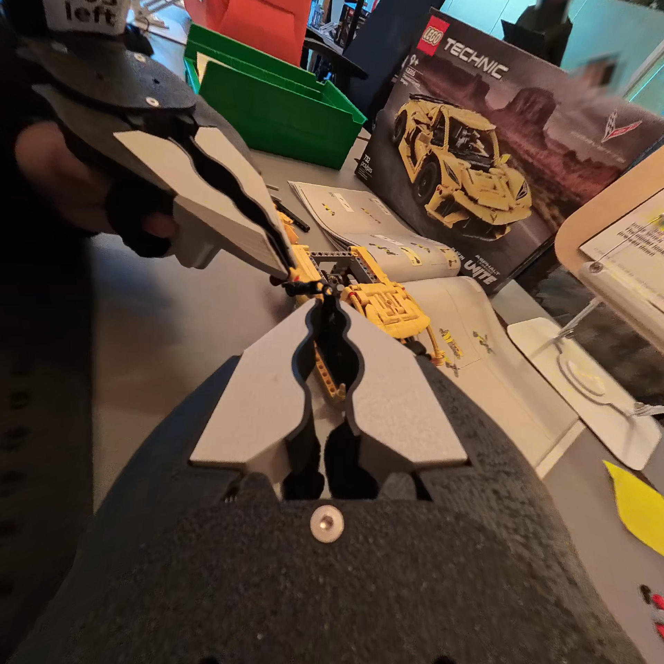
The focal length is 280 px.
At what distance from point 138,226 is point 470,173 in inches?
18.97

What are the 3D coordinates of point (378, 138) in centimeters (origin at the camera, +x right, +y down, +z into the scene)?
(9.1, -37.9, 54.7)

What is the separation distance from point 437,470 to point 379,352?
43 mm

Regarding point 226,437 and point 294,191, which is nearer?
point 226,437

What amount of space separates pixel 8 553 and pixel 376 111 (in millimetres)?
1515

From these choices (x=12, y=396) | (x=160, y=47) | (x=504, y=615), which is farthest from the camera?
(x=160, y=47)

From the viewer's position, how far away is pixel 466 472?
6.2 centimetres

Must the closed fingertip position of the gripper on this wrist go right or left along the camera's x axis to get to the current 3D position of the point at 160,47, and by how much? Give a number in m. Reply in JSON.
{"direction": "left", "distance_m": 0.400}

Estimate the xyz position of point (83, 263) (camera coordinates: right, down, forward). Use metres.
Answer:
(-0.203, -0.056, 0.227)

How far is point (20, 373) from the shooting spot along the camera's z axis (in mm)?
157

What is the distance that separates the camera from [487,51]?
0.398m

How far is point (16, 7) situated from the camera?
0.428 feet

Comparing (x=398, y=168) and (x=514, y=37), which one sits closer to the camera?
(x=398, y=168)

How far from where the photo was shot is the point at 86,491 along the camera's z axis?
14.5 cm

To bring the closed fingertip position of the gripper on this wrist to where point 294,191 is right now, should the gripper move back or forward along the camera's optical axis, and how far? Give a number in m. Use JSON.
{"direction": "forward", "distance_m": 0.306}

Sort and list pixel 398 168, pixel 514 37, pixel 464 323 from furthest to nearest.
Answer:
1. pixel 514 37
2. pixel 398 168
3. pixel 464 323

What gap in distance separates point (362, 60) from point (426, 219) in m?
1.204

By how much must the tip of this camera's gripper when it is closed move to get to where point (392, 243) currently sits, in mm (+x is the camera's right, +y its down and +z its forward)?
(89, -114, 256)

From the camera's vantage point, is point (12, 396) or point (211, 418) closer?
point (211, 418)

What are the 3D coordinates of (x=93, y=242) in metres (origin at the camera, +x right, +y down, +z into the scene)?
(-0.220, -0.083, 0.257)

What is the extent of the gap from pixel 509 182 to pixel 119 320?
1.695 ft

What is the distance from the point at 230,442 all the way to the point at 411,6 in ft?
5.299

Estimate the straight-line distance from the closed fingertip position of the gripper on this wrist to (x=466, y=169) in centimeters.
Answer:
44.3

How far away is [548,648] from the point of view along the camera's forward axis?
37mm

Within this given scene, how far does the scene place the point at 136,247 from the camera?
0.167 meters

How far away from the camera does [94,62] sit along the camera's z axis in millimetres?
142

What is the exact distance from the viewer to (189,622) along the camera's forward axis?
39mm
